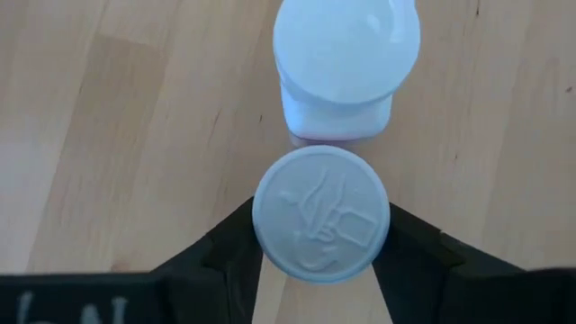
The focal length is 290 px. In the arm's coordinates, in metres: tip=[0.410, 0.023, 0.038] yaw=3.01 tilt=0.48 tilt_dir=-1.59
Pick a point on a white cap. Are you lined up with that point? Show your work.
White cap: at (320, 210)
Where the gripper would land: (315, 211)
Gap right in the picture ≈ 0.000 m
Gap up in the picture ≈ 0.002 m
Picture right, in the arm's axes = (cos(yaw), sin(yaw)) = (cos(3.01), sin(3.01)) = (-0.991, 0.131)
Picture up, in the arm's axes = (-sin(yaw), cos(yaw)) = (-0.131, -0.991)
Move = gap right × picture right + gap up × picture up = 0.000 × (-0.991, 0.131) + 0.002 × (-0.131, -0.991) = (0.000, -0.002) m
Goal = tip + move = (0.410, 0.023) + (0.000, -0.002) = (0.410, 0.021) m
Distance to move = √(0.000² + (-0.002)²) = 0.002 m
Lined up (within 0.02 m)? 0.002 < 0.02, so yes
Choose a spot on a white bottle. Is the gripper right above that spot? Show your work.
White bottle: at (346, 40)
Where the gripper would land: (315, 211)
Gap right in the picture ≈ 0.006 m
Gap up in the picture ≈ 0.044 m
Picture right, in the arm's axes = (cos(yaw), sin(yaw)) = (cos(3.01), sin(3.01)) = (-0.991, 0.131)
Picture up, in the arm's axes = (-sin(yaw), cos(yaw)) = (-0.131, -0.991)
Move = gap right × picture right + gap up × picture up = 0.006 × (-0.991, 0.131) + 0.044 × (-0.131, -0.991) = (-0.012, -0.043) m
Goal = tip + move = (0.410, 0.023) + (-0.012, -0.043) = (0.398, -0.020) m
Distance to move = √((-0.012)² + (-0.043)²) = 0.045 m
Lined up (within 0.02 m)? 0.045 ≥ 0.02, so no
